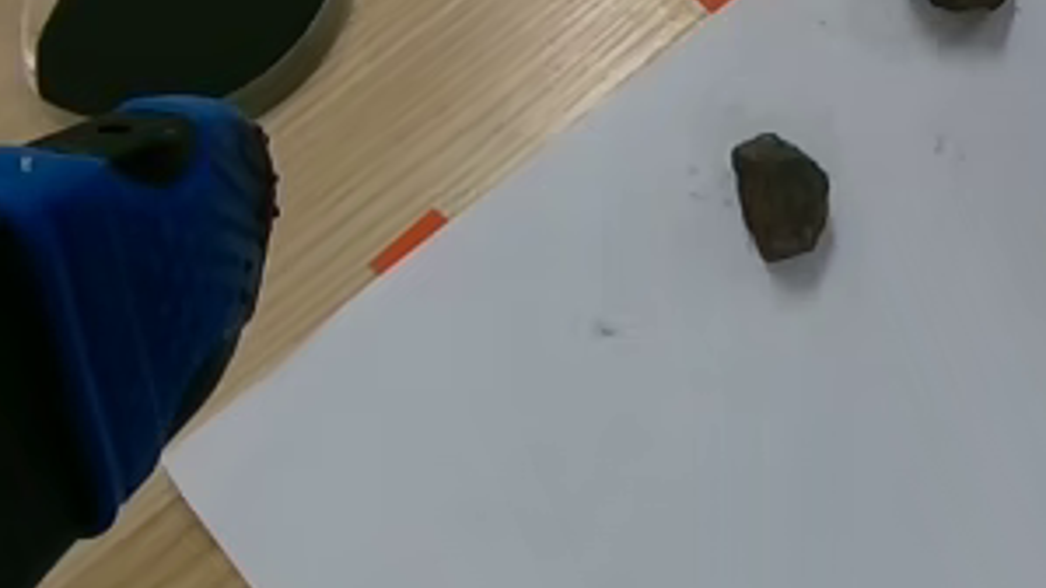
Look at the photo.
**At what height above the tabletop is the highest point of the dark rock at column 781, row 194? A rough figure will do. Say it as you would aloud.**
Two centimetres.

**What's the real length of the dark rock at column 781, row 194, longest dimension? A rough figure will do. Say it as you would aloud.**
Three centimetres.

